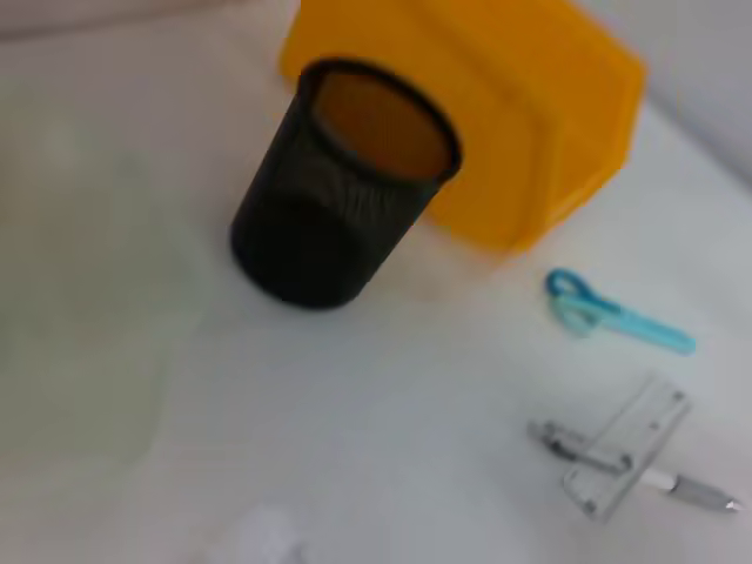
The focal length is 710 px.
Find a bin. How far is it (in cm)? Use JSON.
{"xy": [517, 106], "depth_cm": 38.4}
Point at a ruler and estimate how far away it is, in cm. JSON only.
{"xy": [630, 440], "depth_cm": 41.4}
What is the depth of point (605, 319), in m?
0.471
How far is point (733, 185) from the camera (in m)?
0.720
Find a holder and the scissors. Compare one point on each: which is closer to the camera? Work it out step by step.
Holder: at (341, 187), depth: about 31.4 cm
Scissors: at (617, 319), depth: about 47.7 cm
Compare the depths: 31.4 < 47.7
Closer: holder
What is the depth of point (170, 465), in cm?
28.9
